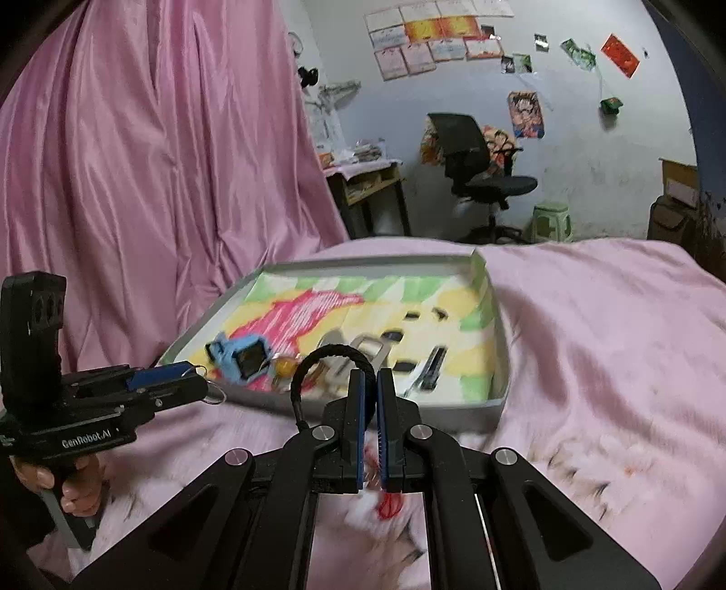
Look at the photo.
the spot at pixel column 551, row 182 rearward offset from the spot at pixel column 538, row 320 = 131 cm.
depth of the spot at pixel column 460, row 333 = 27 cm.
the spot at pixel column 319, row 224 vs the spot at pixel column 563, row 146 nearer camera = The spot at pixel column 319, row 224.
the spot at pixel column 530, row 124 z-depth = 138 cm.
the spot at pixel column 478, row 194 distance to camera = 142 cm.
